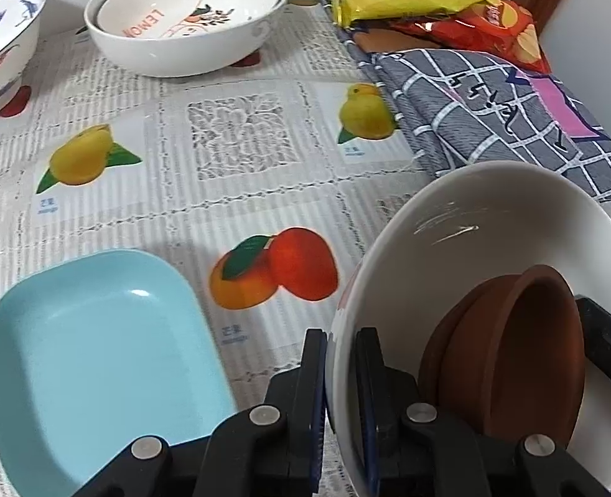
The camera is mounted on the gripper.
[request] what is distance of the surface at (461, 410) to the camera
[reply] 0.086 m.
[request] Guess how far the surface at (121, 21) is from the lens.
[reply] 0.306 m.
[request] depth from camera for the surface at (432, 38)
[reply] 0.388 m.
[request] How far is the surface at (461, 129) from the surface at (347, 408)?
[reply] 0.242 m.
[request] Estimate how far the surface at (461, 410) lies from the surface at (264, 94) in the physical scene.
[reply] 0.295 m.
[request] Hey, which is nearer the camera, the surface at (461, 129) or the surface at (264, 94)?
[reply] The surface at (461, 129).
